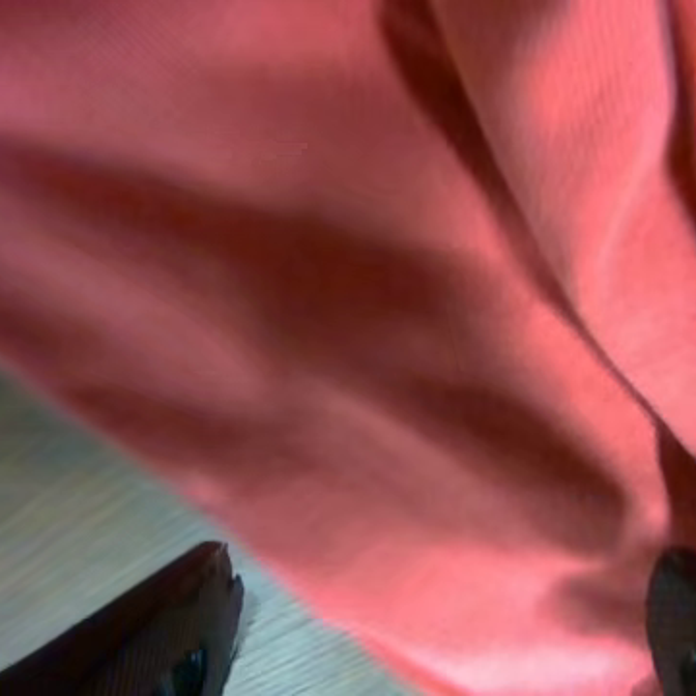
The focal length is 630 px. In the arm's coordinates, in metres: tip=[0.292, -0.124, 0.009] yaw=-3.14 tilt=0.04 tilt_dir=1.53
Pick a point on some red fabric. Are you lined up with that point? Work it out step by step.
Red fabric: pixel (401, 252)
Where the gripper would land: (440, 491)
Offset right in the image ≈ -0.006 m
Offset up in the image ≈ 0.044 m
Image right, in the arm's axes = (cos(yaw), sin(yaw)) = (cos(-3.14), sin(-3.14)) = (-1.000, -0.002)
Image up, in the arm's axes = (-sin(yaw), cos(yaw)) = (0.002, -1.000)
Move = offset right * image right + offset up * image up = -0.006 * (-1.000, -0.002) + 0.044 * (0.002, -1.000) = (0.006, -0.044) m
Goal = tip + move = (0.292, -0.124) + (0.006, -0.044) = (0.298, -0.168) m
Length of the move = sqrt(0.006^2 + (-0.044)^2) = 0.044 m
Lined up (within 0.02 m)? 0.044 >= 0.02, so no
